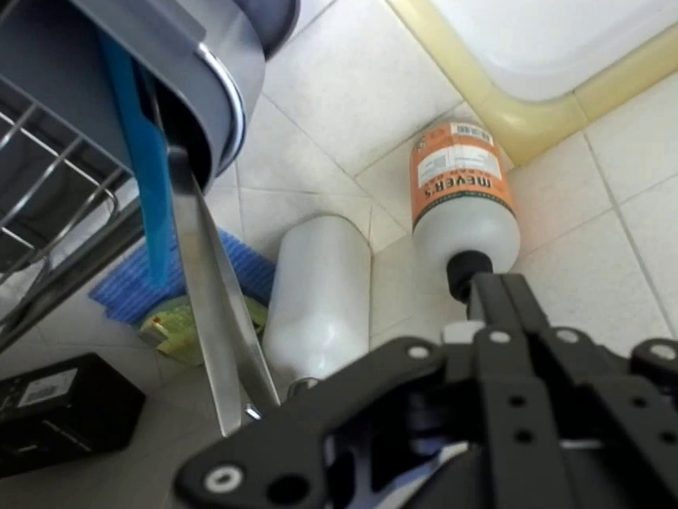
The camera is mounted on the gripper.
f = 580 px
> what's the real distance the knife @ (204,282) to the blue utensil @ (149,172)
Approximately 0.056 metres.
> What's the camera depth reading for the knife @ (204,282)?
0.271 metres.
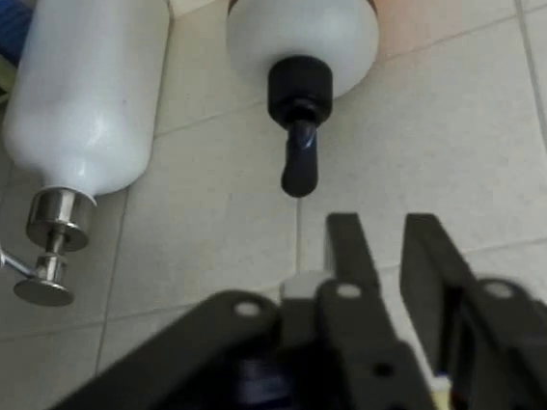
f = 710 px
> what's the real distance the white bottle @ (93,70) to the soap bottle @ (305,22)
Approximately 0.125 metres.
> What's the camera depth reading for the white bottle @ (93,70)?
0.354 metres.
